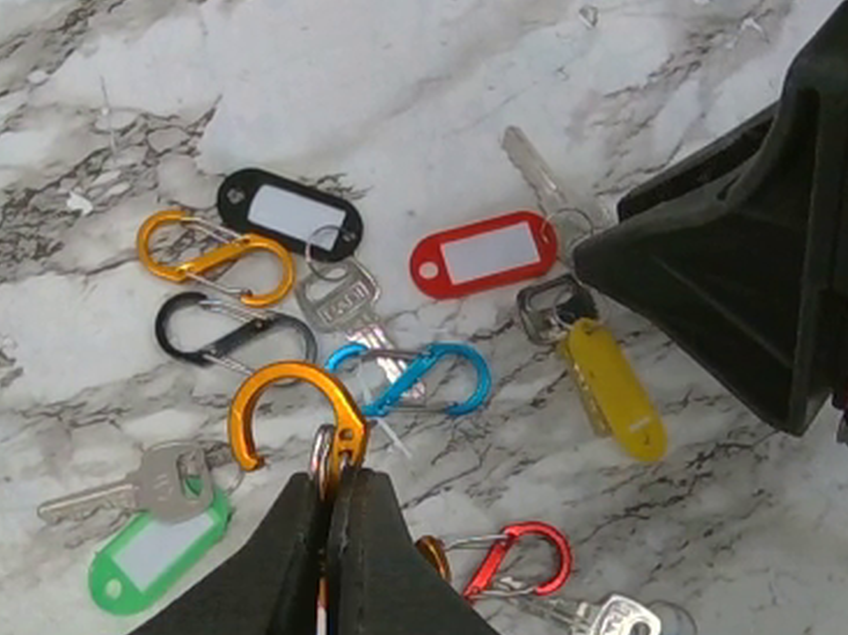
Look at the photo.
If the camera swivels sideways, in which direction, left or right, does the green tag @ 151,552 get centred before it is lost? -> left
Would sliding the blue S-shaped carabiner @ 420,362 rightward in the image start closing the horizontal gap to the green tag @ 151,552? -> no
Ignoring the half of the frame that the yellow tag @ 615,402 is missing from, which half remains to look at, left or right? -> right
